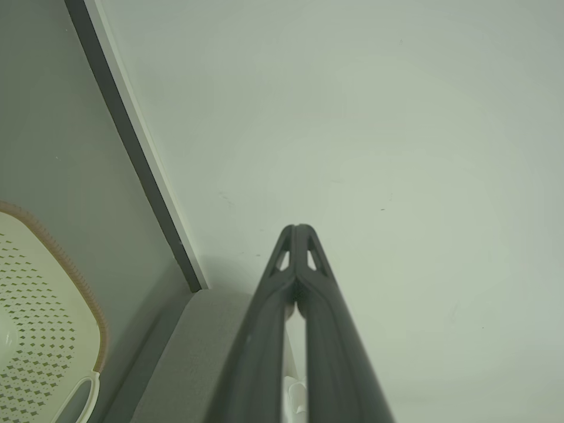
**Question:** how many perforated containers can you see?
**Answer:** There is one perforated container in view.

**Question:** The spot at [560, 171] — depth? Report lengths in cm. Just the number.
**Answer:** 59.0

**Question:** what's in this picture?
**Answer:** A closed grey gripper points at a plain pale surface, with part of a cream perforated plastic container at the left edge.

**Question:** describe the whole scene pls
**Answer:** The view is mostly a blank, pale greenish-white surface, with a dark strip running diagonally along its left side. Grey gripper fingers come up from the bottom centre, in front of a grey block-like shape. A cream plastic container with lots of small holes is cut off at the left edge.

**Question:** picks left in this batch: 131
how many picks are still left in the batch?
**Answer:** There are 131 picks left in the batch.

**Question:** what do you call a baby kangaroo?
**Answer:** A joey

